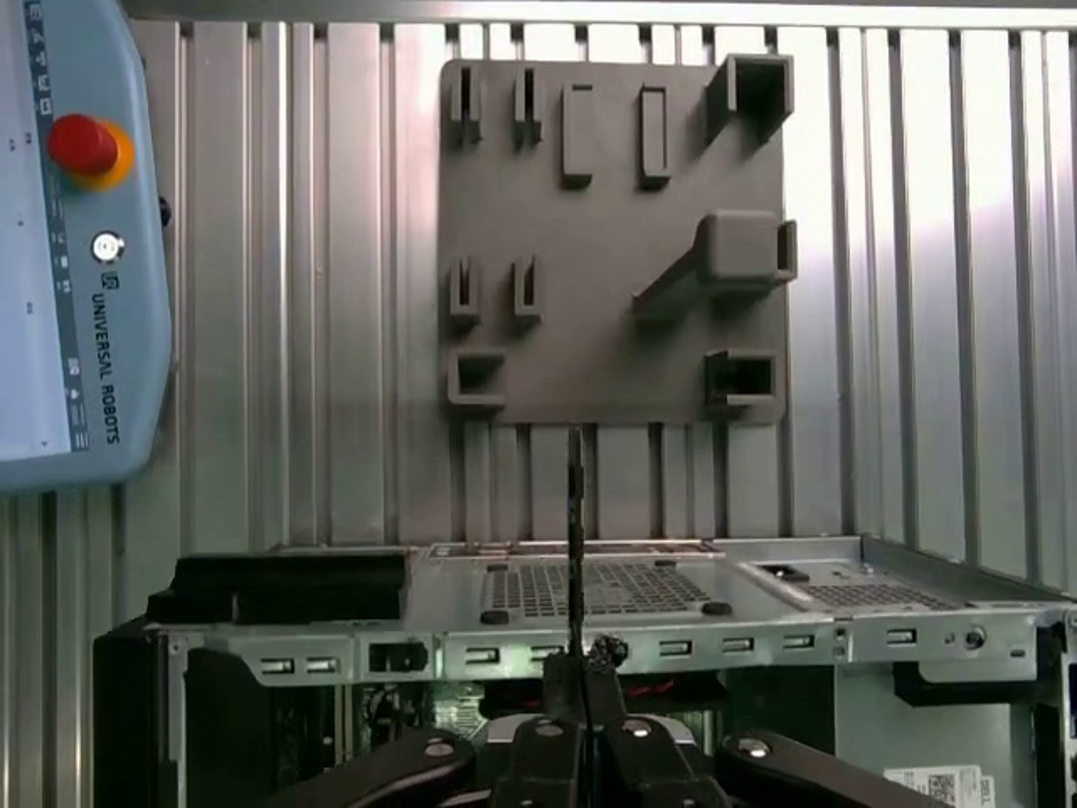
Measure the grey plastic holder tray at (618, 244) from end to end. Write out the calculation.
True span ≈ 21.6 cm
Endpoints: (615, 66), (619, 423)
Span in pixels = √((619 - 615)² + (423 - 66)²) = 357 px
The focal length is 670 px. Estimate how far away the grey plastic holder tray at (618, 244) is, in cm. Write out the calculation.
Distance = focal length · true span / span in pixels = 670 · 21.6 / 357 = 40.5 cm
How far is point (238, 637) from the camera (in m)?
0.223
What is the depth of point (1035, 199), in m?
0.419
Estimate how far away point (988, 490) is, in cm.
41.2
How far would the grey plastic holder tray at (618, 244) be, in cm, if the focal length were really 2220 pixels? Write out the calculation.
Distance = focal length · true span / span in pixels = 2220 · 21.6 / 357 = 134.3 cm
